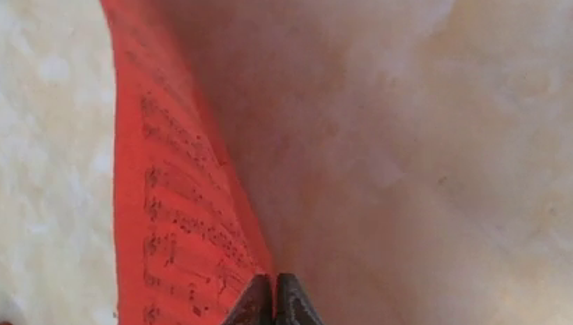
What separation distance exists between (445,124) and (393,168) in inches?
0.96

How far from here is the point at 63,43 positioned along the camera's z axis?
307 mm

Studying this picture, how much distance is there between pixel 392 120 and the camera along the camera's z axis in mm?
214

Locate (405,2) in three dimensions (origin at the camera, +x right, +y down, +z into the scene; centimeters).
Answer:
(4.0, -5.3, 20.5)

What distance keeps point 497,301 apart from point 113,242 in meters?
0.193

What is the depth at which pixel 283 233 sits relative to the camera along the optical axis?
246 mm

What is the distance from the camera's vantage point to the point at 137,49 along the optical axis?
0.271 m

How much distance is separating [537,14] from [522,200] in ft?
0.188

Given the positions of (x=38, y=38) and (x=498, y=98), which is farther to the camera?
(x=38, y=38)

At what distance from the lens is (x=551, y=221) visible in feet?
0.618

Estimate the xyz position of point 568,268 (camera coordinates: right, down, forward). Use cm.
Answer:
(8.9, 3.4, 18.7)

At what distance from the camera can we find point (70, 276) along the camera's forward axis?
13.14 inches

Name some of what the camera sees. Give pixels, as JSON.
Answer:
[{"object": "loose red page", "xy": [181, 208]}]

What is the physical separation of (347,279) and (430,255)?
3.6cm

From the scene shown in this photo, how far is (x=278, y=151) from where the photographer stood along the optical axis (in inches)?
9.53

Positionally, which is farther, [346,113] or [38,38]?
[38,38]

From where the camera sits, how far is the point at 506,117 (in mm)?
192

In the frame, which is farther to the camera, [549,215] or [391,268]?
[391,268]
